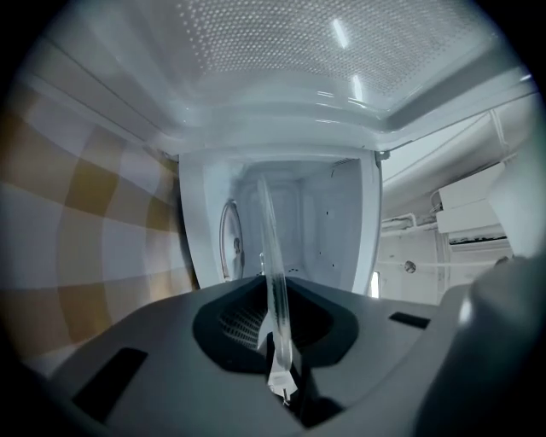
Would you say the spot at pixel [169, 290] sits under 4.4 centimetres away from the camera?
No
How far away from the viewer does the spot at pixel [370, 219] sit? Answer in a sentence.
The depth of the spot at pixel [370, 219] is 13.6 centimetres.
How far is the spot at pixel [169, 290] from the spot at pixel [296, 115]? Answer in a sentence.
The spot at pixel [169, 290] and the spot at pixel [296, 115] are 17.3 centimetres apart.
